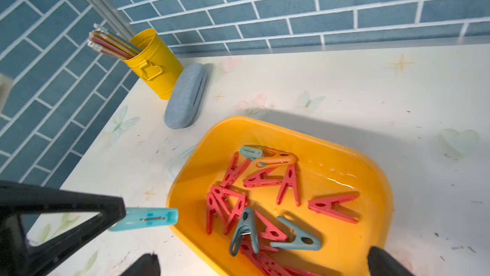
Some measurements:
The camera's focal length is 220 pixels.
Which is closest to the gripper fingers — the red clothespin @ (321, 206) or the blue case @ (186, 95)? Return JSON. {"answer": "red clothespin"}
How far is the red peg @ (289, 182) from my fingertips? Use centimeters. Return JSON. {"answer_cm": 20.7}
